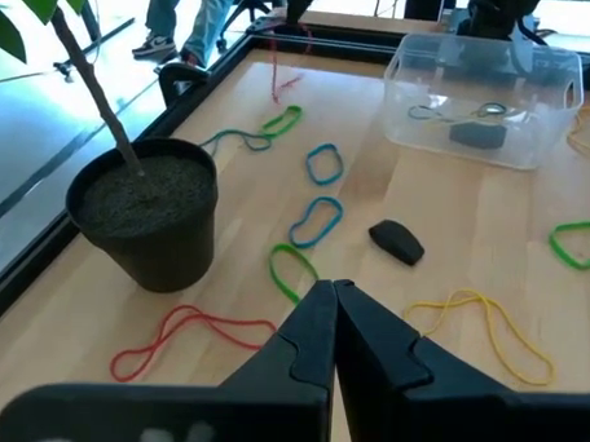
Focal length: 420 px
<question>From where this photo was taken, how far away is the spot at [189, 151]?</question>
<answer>Depth: 369 mm.</answer>
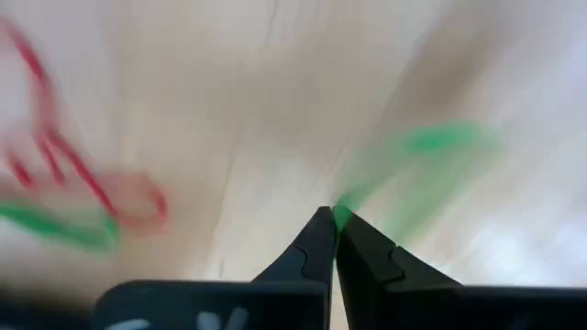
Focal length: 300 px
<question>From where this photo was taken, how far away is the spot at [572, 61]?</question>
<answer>Depth: 99 mm.</answer>
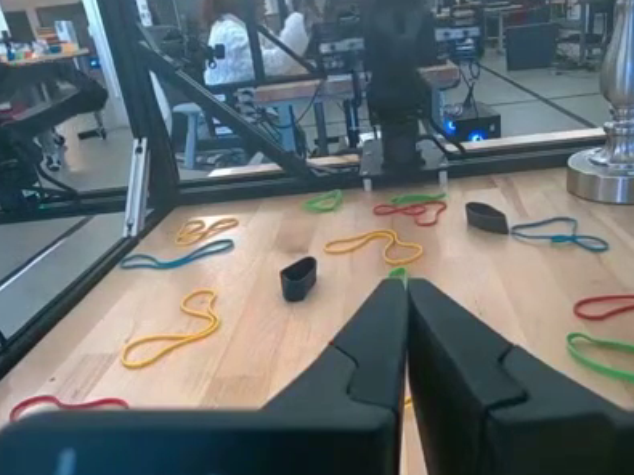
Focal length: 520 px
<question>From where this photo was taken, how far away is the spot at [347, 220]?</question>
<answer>Depth: 648 mm.</answer>
